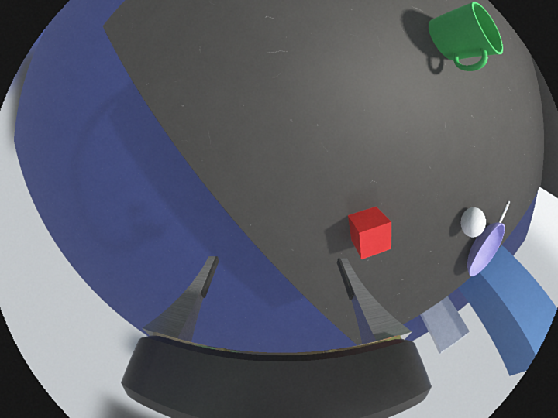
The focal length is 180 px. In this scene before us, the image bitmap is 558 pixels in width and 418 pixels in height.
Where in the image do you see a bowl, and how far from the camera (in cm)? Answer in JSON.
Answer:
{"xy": [480, 243], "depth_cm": 26.6}

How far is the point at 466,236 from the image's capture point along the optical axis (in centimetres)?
30.2

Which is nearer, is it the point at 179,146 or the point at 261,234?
the point at 179,146

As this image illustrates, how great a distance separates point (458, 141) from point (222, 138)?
1.339ft

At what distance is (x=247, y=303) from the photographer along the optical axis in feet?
5.347

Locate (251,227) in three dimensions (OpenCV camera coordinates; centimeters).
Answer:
(-4.3, 2.8, 28.5)

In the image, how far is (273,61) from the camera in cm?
18.0

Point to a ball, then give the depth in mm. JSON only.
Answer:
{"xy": [473, 222], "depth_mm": 228}

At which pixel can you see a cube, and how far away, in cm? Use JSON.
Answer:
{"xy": [370, 231], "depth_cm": 22.8}

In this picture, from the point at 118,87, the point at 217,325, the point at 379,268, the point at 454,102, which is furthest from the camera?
the point at 217,325

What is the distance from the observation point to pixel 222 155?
236mm

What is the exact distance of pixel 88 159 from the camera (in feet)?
3.193

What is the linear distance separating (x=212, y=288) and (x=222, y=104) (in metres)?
1.692

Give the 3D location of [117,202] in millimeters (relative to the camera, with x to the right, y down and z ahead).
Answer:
(-1396, -57, 1158)

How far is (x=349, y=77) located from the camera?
0.611 ft

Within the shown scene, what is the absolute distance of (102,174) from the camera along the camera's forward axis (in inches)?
41.06

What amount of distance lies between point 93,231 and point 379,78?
2558 mm

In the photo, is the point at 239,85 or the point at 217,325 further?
the point at 217,325

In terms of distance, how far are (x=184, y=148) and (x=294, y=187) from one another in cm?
17.0

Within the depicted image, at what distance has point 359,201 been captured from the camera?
264mm
